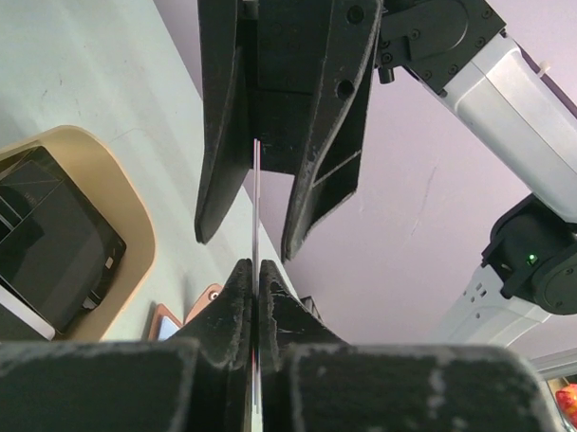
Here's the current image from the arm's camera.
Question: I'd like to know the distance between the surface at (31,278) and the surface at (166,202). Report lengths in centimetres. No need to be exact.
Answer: 22 cm

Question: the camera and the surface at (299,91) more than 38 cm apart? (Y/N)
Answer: N

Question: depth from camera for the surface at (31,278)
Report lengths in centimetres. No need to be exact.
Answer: 19 cm

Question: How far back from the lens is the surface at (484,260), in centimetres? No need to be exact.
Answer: 43 cm

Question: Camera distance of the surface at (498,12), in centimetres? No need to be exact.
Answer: 61 cm

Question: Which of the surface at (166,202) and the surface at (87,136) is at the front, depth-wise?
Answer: The surface at (87,136)

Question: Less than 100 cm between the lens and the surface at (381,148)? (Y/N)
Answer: Y

